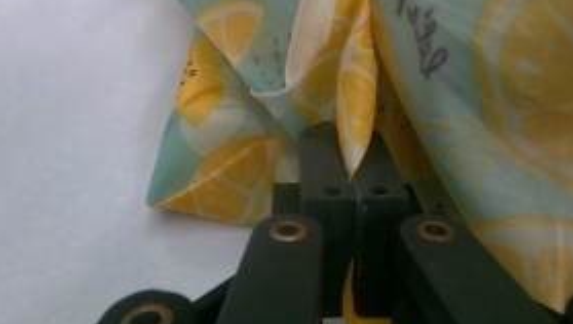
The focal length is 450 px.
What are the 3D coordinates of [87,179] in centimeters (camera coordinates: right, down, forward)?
(-5.4, 0.5, 12.3)

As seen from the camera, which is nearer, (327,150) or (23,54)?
(327,150)

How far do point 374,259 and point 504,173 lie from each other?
2.7 centimetres

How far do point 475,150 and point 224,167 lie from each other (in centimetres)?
5.1

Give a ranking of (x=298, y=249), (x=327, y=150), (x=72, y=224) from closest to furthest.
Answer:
1. (x=298, y=249)
2. (x=327, y=150)
3. (x=72, y=224)

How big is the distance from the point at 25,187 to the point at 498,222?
114 mm

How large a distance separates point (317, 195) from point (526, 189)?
3.6cm

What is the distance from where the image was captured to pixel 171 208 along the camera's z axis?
0.384 ft

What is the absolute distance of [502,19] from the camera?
0.228ft

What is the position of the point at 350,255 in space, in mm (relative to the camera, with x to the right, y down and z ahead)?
(11, 16, 79)

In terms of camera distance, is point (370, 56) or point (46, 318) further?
point (46, 318)

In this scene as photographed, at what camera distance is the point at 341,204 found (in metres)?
0.076

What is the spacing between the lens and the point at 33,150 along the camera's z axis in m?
0.125

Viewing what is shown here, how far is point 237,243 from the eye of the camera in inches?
4.29

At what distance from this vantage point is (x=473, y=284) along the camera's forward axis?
2.29 inches

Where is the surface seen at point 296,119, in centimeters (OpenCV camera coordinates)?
(0.2, -0.9, 9.5)

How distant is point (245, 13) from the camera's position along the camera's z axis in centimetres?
9.1

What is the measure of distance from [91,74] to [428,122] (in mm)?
107

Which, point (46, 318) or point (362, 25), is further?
point (46, 318)

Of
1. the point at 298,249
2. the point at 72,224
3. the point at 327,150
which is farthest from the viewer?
the point at 72,224

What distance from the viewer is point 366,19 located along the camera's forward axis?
84 mm

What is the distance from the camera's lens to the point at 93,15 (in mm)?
151

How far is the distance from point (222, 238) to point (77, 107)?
62 millimetres
